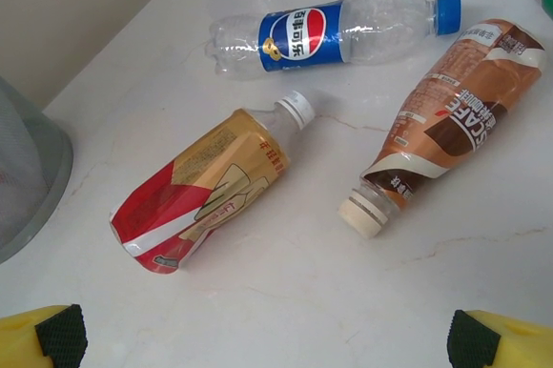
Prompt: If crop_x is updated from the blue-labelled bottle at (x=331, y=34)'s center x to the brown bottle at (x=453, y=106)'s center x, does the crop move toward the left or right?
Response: right

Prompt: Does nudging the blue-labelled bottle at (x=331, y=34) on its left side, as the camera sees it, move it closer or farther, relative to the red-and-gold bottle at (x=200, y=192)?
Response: farther

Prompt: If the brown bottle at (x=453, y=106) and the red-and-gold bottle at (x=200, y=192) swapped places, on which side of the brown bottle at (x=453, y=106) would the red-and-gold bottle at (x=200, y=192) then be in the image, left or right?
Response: right

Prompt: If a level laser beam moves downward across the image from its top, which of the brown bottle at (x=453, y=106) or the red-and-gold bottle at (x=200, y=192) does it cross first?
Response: the brown bottle

